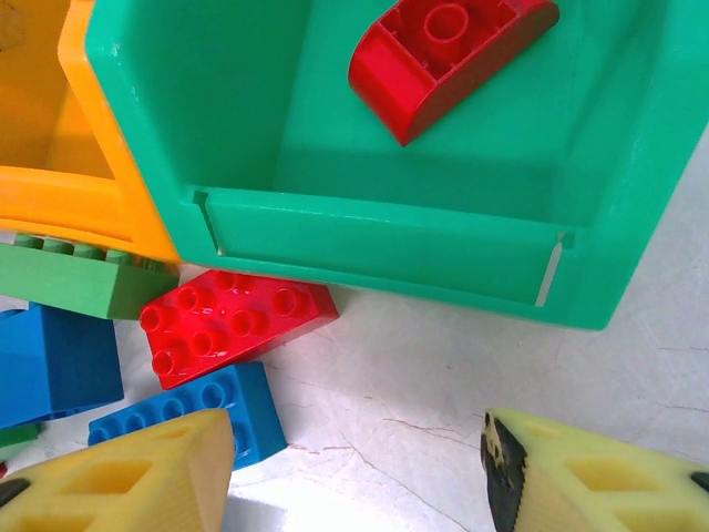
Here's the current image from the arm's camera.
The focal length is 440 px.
Where along the depth axis is the spot at (x=442, y=361), counting from the camera?

0.141 metres

Checking: how far is the blue lego at (x=256, y=411) from my camera right now?

0.144 metres

The green bin at (x=367, y=232) and the red curved lego at (x=443, y=54): how much farther off is the second one?

0.023 metres

